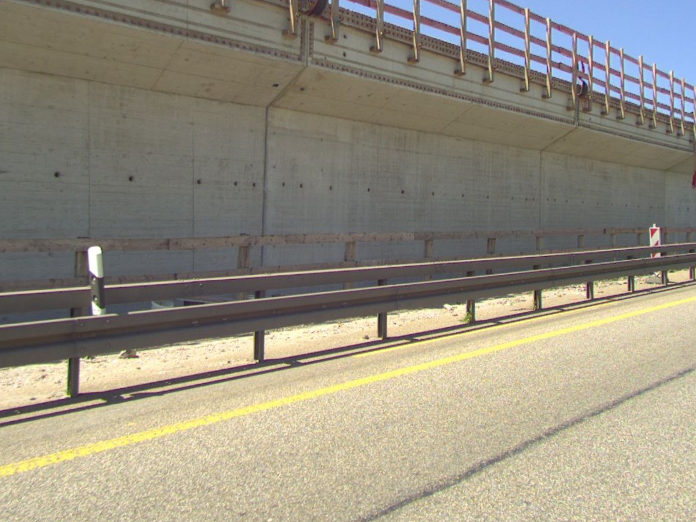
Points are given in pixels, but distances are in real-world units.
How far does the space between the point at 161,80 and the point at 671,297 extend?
9953 millimetres

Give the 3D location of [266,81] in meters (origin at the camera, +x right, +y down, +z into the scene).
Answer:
(-1.38, -2.91, 10.19)

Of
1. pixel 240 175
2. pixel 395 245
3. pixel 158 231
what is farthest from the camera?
pixel 395 245

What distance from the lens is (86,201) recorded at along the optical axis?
28.4 feet

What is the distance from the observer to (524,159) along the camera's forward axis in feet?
57.3

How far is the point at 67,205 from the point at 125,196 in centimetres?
90

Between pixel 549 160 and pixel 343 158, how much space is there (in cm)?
844

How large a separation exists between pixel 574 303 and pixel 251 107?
6.58 meters

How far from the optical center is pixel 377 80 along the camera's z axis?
11.5m

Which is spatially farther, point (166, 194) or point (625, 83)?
point (625, 83)

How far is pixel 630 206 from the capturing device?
2266 centimetres

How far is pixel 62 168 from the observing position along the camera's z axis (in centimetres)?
838

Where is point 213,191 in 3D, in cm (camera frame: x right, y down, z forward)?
(-226, -111, 1019)

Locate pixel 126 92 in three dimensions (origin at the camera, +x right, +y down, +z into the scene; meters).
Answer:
(-3.36, -2.44, 9.00)

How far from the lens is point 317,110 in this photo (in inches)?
463

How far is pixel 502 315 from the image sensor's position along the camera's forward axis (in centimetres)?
998

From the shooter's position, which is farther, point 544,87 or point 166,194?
point 544,87

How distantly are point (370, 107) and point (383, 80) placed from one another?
2.83ft

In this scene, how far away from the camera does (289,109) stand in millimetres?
11304

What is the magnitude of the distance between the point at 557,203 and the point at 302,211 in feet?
32.8

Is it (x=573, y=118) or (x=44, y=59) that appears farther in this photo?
(x=573, y=118)

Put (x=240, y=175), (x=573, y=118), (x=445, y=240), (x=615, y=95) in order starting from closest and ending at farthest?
(x=240, y=175)
(x=445, y=240)
(x=573, y=118)
(x=615, y=95)

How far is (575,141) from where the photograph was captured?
18.5m
